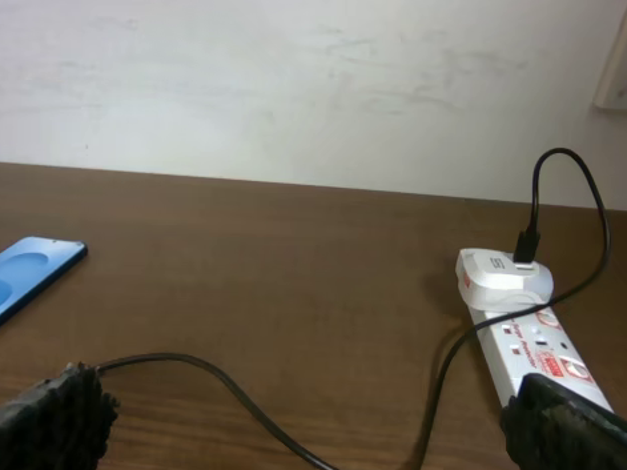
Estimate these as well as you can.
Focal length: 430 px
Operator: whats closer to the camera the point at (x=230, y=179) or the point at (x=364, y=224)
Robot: The point at (x=364, y=224)
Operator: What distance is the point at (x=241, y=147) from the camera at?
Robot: Approximately 60.9 cm
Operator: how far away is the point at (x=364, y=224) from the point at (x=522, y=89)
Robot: Approximately 26.7 cm
